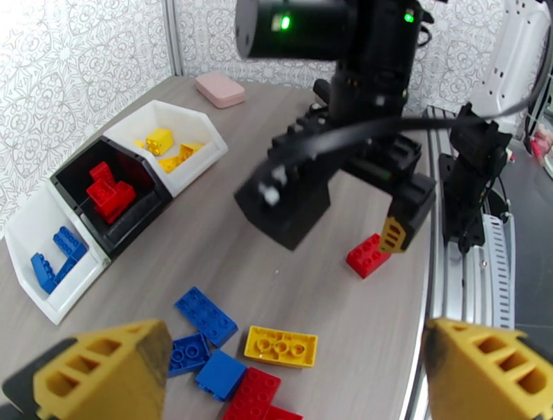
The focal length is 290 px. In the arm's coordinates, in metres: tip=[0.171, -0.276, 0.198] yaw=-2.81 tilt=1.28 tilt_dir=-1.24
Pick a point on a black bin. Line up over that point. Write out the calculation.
Black bin: pixel (72, 179)
Going straight down, the gripper lands at: (292, 396)
Gap right in the picture ≈ -0.344 m
Gap up in the picture ≈ 0.243 m
Picture right, in the arm's axes = (cos(yaw), sin(yaw)) = (cos(-2.81), sin(-2.81)) = (-0.946, -0.326)
Picture up, in the arm's axes = (-sin(yaw), cos(yaw)) = (0.326, -0.946)
Move = gap right × picture right + gap up × picture up = -0.344 × (-0.946, -0.326) + 0.243 × (0.326, -0.946) = (0.405, -0.118) m
New position = tip + move = (0.171, -0.276) + (0.405, -0.118) = (0.576, -0.394) m
Length of the move = √(0.405² + (-0.118)²) = 0.422 m
Lined up already (within 0.02 m)? 0.422 ≥ 0.02, so no
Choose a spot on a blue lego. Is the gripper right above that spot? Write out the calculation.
Blue lego: pixel (208, 318)
Going straight down, the gripper lands at: (292, 396)
Gap right in the picture ≈ -0.081 m
Gap up in the picture ≈ 0.074 m
Picture right, in the arm's axes = (cos(yaw), sin(yaw)) = (cos(-2.81), sin(-2.81)) = (-0.946, -0.326)
Picture up, in the arm's axes = (-sin(yaw), cos(yaw)) = (0.326, -0.946)
Move = gap right × picture right + gap up × picture up = -0.081 × (-0.946, -0.326) + 0.074 × (0.326, -0.946) = (0.101, -0.044) m
New position = tip + move = (0.171, -0.276) + (0.101, -0.044) = (0.272, -0.320) m
Length of the move = √(0.101² + (-0.044)²) = 0.110 m
Lined up (within 0.02 m)? 0.110 ≥ 0.02, so no
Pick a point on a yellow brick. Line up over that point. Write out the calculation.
Yellow brick: pixel (267, 346)
Going straight down, the gripper lands at: (292, 396)
Gap right in the picture ≈ -0.022 m
Gap up in the picture ≈ 0.050 m
Picture right, in the arm's axes = (cos(yaw), sin(yaw)) = (cos(-2.81), sin(-2.81)) = (-0.946, -0.326)
Picture up, in the arm's axes = (-sin(yaw), cos(yaw)) = (0.326, -0.946)
Move = gap right × picture right + gap up × picture up = -0.022 × (-0.946, -0.326) + 0.050 × (0.326, -0.946) = (0.037, -0.040) m
New position = tip + move = (0.171, -0.276) + (0.037, -0.040) = (0.208, -0.316) m
Length of the move = √(0.037² + (-0.040)²) = 0.054 m
Lined up already (within 0.02 m)? 0.054 ≥ 0.02, so no
